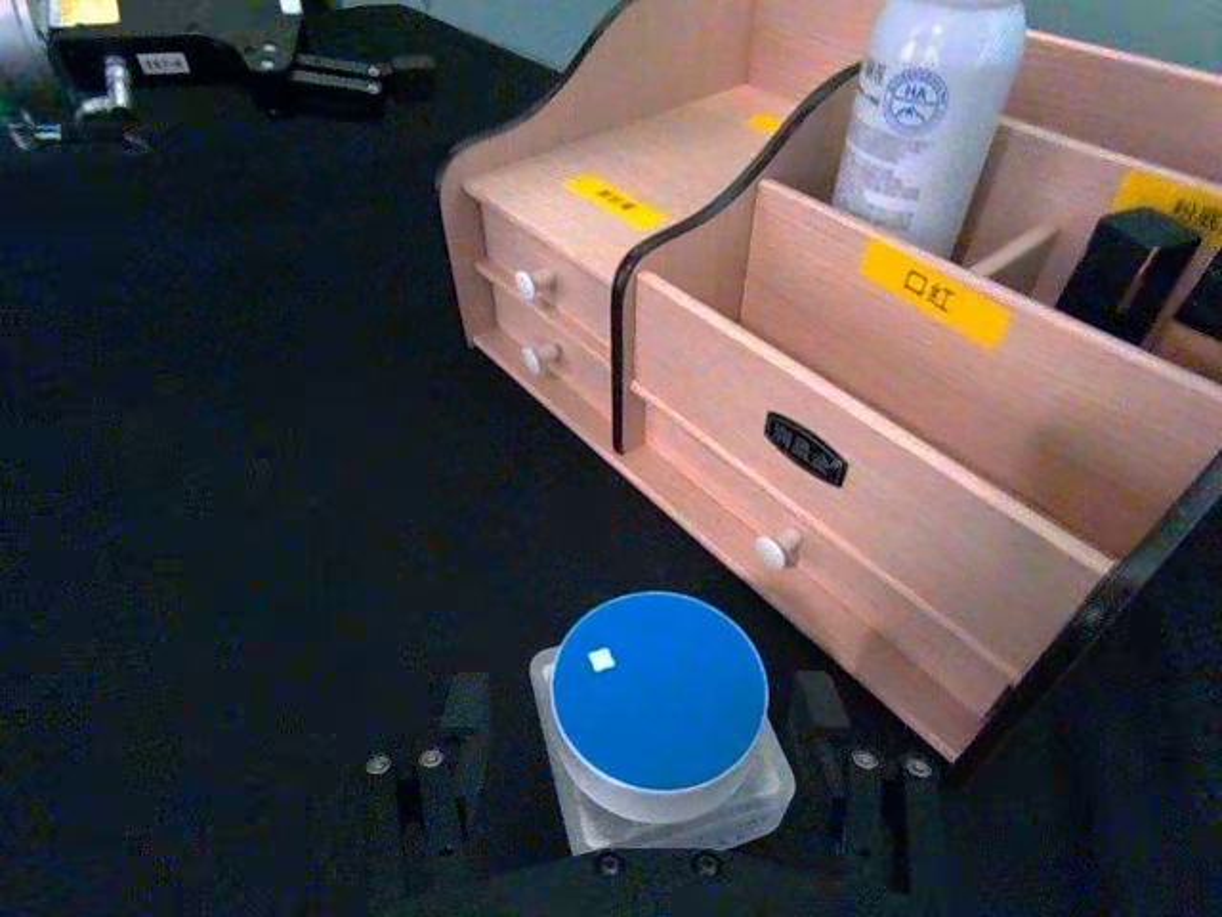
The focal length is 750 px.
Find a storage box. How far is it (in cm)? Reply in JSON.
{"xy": [917, 480], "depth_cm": 19.3}
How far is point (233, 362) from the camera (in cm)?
36.2
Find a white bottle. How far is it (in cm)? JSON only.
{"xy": [925, 115], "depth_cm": 22.0}
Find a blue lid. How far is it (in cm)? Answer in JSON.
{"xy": [659, 700], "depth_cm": 18.7}
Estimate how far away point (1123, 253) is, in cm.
20.4
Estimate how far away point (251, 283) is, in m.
0.41
